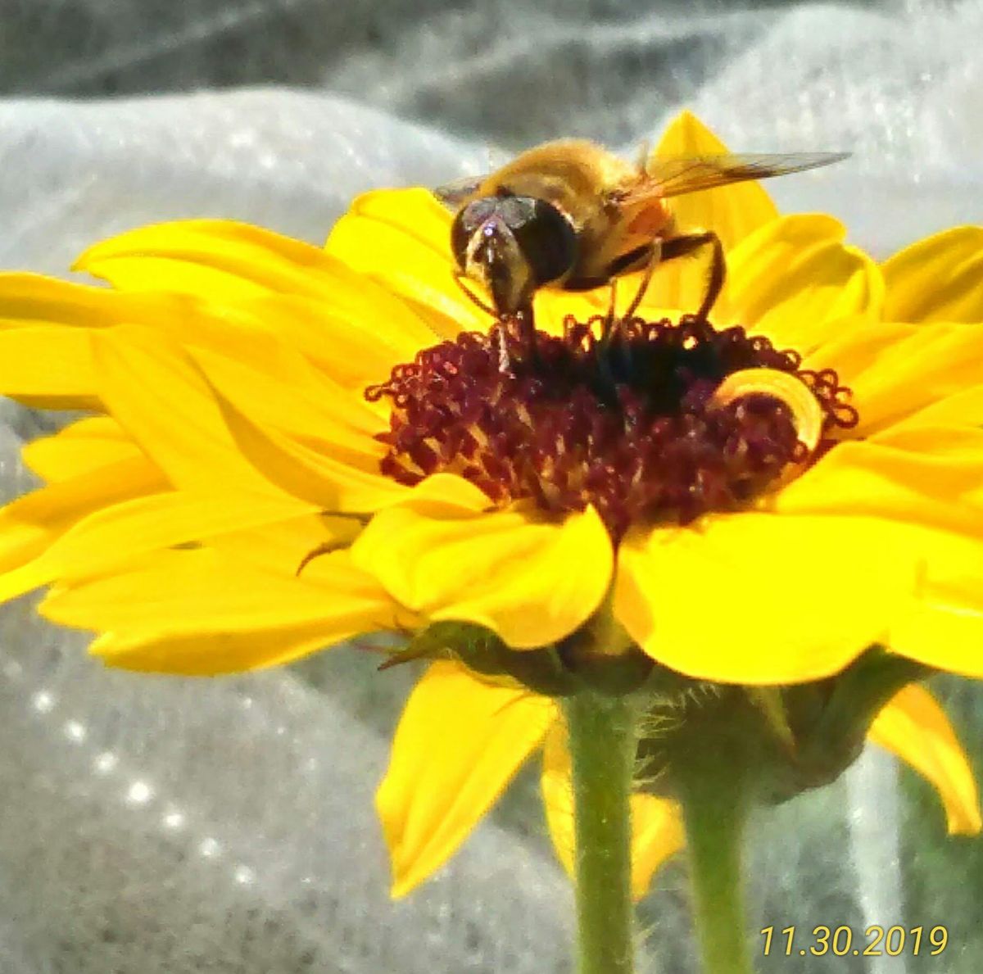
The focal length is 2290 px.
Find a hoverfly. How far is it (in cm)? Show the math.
Pixel: (589, 219)
Opposite edges: (450, 242), (845, 154)
Size in pixels = sqrt((845 - 450)^2 + (242 - 154)^2) = 405 px
Physical size ≈ 1.5 cm
Distance = focal length * physical size / size in pixels = 2290 * 1.5 / 405 = 8.5 cm
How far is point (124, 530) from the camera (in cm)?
6.7
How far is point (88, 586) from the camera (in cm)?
6.5
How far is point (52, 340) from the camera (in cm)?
7.4
